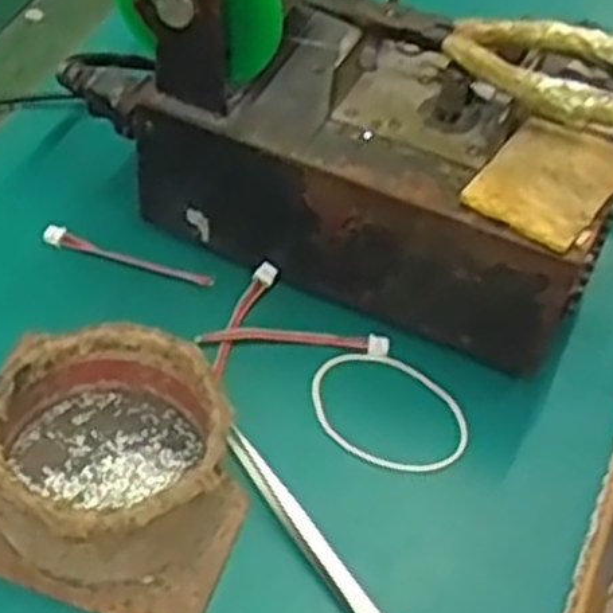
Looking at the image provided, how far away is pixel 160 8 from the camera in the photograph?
1.235 ft

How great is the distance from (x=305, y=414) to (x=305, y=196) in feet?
0.27

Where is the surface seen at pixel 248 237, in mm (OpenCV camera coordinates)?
(-24, -29, 433)

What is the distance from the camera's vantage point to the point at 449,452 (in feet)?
1.29

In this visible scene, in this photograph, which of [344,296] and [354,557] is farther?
[344,296]

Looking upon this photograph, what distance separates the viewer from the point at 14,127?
49.2cm

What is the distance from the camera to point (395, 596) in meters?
0.35

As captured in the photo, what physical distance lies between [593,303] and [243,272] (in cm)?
17.7

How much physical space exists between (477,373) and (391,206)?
7.9cm

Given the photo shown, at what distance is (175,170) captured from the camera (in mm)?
424

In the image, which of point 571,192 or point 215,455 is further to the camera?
point 571,192

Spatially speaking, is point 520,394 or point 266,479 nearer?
point 266,479

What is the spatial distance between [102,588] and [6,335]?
126 millimetres

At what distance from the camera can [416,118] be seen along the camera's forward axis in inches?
16.16

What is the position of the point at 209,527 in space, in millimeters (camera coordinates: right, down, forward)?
(-34, 77, 358)

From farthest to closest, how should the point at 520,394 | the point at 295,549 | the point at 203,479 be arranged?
the point at 520,394, the point at 295,549, the point at 203,479

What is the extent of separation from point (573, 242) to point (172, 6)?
16.2 centimetres

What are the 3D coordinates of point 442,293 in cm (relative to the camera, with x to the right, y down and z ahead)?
(5.1, -0.5, 40.4)

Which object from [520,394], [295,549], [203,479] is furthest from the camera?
[520,394]

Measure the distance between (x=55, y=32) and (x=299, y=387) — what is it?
0.25 m

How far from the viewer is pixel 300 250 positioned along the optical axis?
0.42 meters

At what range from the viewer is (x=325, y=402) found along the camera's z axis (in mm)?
403

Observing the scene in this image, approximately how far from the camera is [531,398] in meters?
0.42
